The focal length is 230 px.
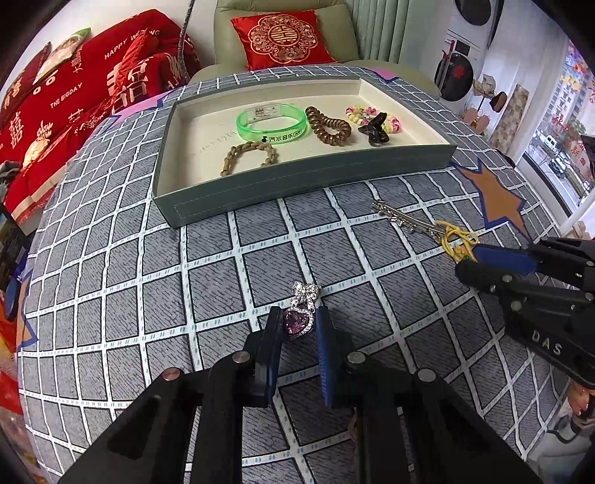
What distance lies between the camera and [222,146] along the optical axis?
0.210 meters

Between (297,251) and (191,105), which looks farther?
(191,105)

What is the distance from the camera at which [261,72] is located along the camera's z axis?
0.382 m

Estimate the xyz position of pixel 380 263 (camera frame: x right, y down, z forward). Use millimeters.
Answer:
(55, 6, 149)

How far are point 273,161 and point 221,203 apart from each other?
0.232 feet

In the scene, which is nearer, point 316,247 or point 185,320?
point 185,320

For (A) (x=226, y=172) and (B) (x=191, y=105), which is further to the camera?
(B) (x=191, y=105)

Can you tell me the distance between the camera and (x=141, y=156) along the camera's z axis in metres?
0.215

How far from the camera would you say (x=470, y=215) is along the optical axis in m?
0.179

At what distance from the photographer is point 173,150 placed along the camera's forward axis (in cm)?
18.8

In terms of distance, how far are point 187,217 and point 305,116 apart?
15.7 cm

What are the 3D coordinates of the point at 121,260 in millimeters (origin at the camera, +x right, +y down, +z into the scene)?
(-145, 4, 145)

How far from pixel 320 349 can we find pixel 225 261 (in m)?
0.090

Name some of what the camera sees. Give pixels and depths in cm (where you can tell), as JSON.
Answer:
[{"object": "purple heart pendant", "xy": [298, 322], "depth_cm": 12.5}, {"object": "green bangle", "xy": [273, 127]}, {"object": "braided brown bracelet", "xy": [247, 156]}, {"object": "red cushion", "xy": [284, 37]}, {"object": "grey tray", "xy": [297, 186], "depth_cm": 17.1}, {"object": "brown coil tie", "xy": [328, 126]}]

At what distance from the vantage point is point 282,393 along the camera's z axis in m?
0.107

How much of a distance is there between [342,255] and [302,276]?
31 mm

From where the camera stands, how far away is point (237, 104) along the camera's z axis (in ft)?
0.871

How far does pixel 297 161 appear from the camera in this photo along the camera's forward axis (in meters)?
0.148
